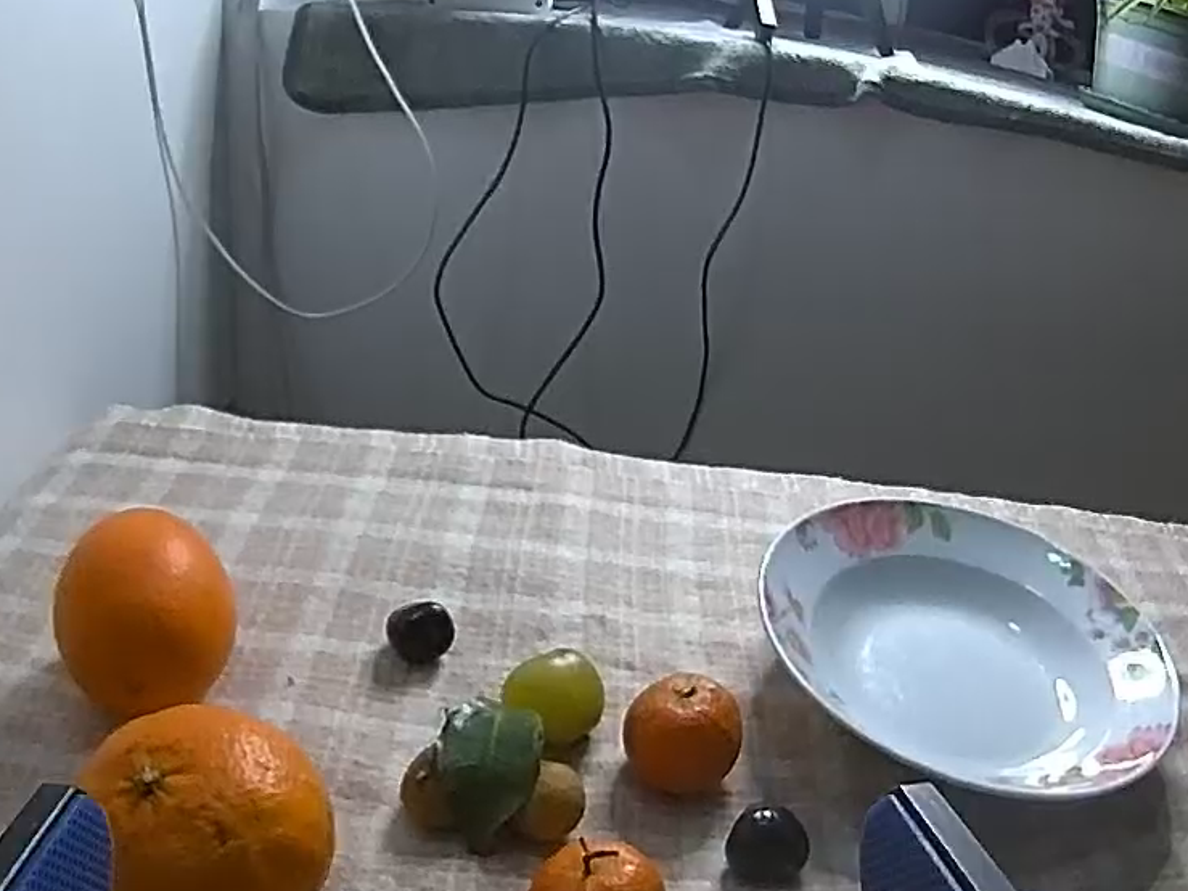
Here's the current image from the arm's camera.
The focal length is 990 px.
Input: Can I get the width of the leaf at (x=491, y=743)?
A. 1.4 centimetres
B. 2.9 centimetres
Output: B
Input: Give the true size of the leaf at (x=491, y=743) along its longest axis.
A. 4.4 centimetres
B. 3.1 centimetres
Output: A
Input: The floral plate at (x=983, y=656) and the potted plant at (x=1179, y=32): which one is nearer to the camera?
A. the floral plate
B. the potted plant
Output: A
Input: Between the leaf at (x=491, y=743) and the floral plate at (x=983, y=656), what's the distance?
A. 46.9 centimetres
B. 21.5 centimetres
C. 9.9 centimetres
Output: B
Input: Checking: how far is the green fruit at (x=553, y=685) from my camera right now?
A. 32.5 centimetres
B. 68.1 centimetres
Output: A
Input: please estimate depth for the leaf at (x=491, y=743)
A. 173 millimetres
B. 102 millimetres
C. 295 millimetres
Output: C
